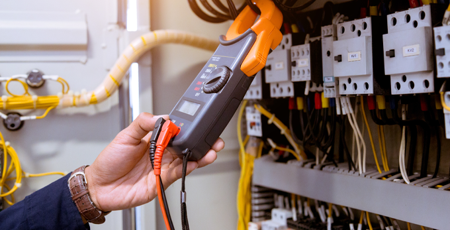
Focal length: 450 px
farther from camera (the spot at pixel (x=59, y=85) vs the wristwatch): the spot at pixel (x=59, y=85)
camera depth of the rotary selector dial: 18 inches
the digital multimeter seen at (x=212, y=98)-to-spot at pixel (x=351, y=58) depth gap: 3 inches
